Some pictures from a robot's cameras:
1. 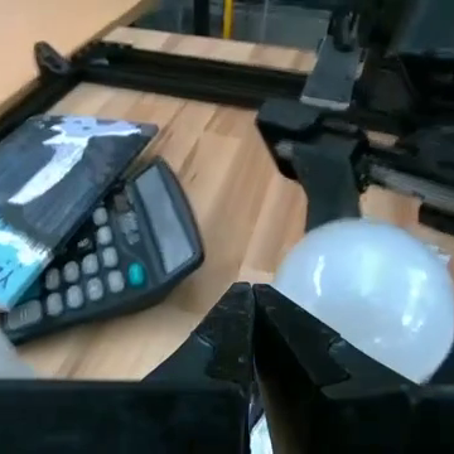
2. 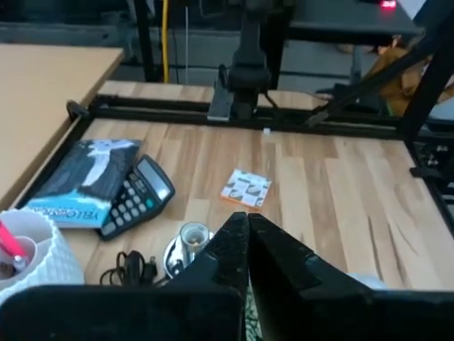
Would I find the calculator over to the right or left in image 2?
Left.
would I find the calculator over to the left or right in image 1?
Left.
